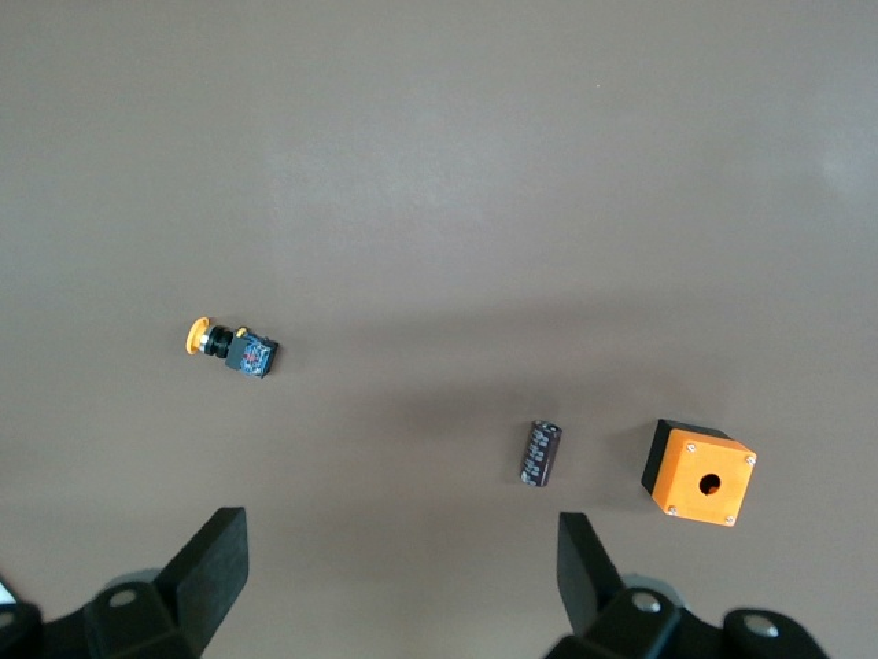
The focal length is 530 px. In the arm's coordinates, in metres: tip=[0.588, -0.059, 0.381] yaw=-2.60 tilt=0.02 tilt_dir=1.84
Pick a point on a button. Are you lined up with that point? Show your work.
Button: at (231, 346)
Where the gripper would land: (430, 339)
Error right in the image ≈ -0.192 m
Error up in the image ≈ 0.000 m
Image right, in the arm's axes = (cos(yaw), sin(yaw)) = (cos(-2.60), sin(-2.60)) = (-0.857, -0.516)
Image up, in the arm's axes = (-sin(yaw), cos(yaw)) = (0.516, -0.857)
Move = error right × image right + error up × image up = -0.192 × (-0.857, -0.516) + 0.000 × (0.516, -0.857) = (0.165, 0.099) m
New position = tip + move = (0.588, -0.059) + (0.165, 0.099) = (0.753, 0.040) m
Distance to move = √(0.165² + 0.099²) = 0.192 m
Lined up (within 0.02 m)? 0.192 ≥ 0.02, so no
